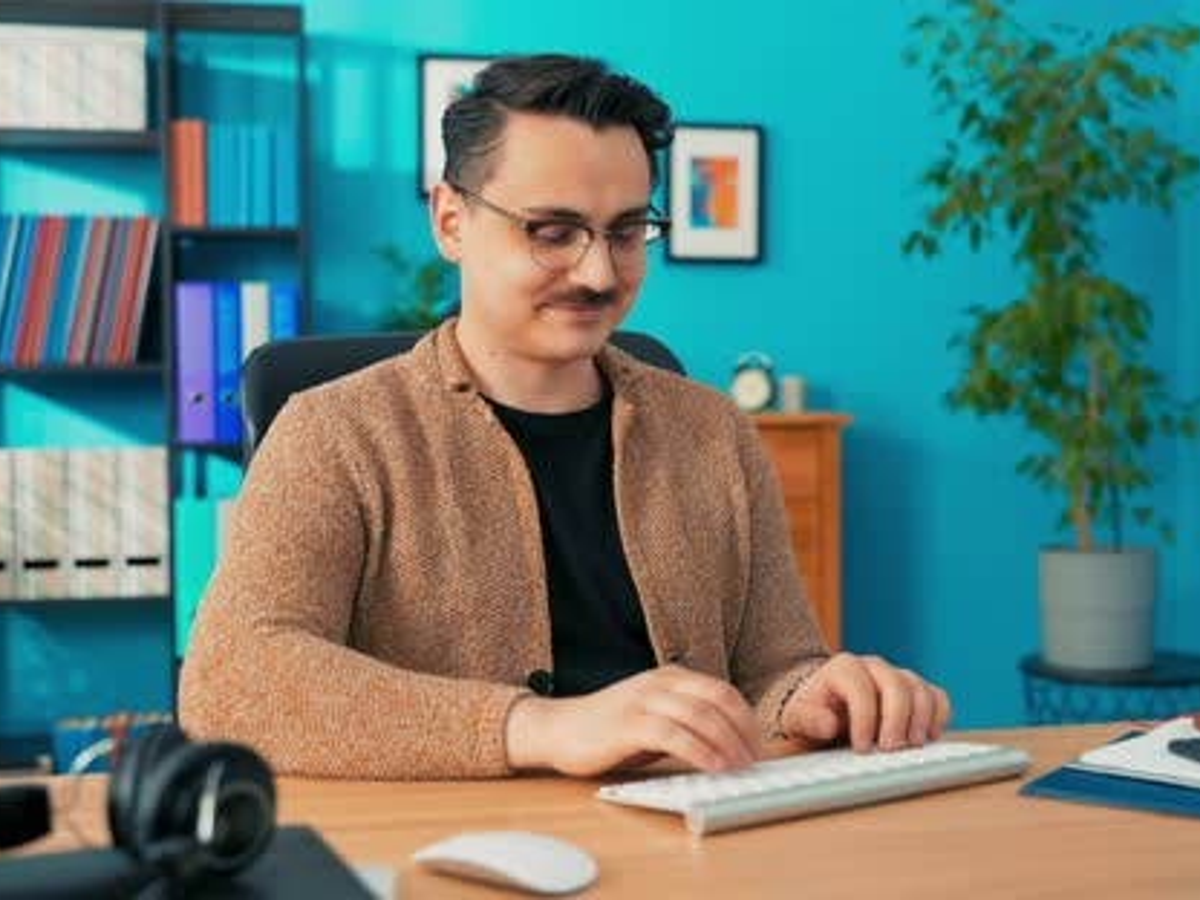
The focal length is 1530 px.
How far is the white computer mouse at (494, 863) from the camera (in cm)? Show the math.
Edges: (426, 846), (597, 880)
Actual span: about 9.5 cm
Span in the image = sqrt((597 - 426)^2 + (880 - 846)^2) = 174 px
Distance from the camera = focal length * actual span / span in the image = 1530 * 9.5 / 174 = 83.5 cm
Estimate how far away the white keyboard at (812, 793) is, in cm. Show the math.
Edges: (651, 810), (1024, 752)
Actual span: about 25.4 cm
Span in the image = sqrt((1024 - 651)^2 + (810 - 752)^2) = 377 px
Distance from the camera = focal length * actual span / span in the image = 1530 * 25.4 / 377 = 103.1 cm
